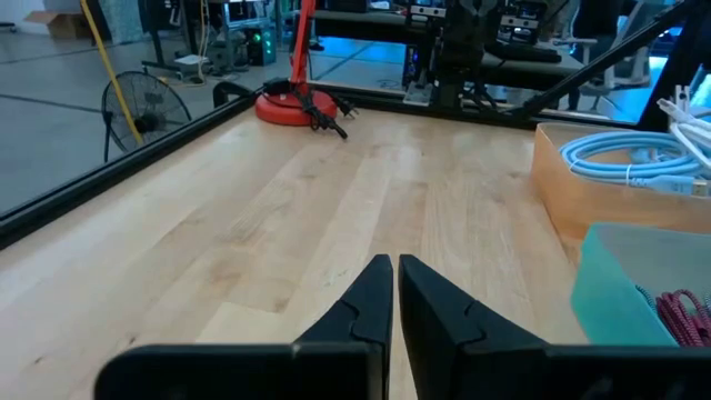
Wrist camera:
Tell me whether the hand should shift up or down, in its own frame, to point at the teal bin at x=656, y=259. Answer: down
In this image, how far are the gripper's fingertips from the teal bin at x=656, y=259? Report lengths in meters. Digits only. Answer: 0.287
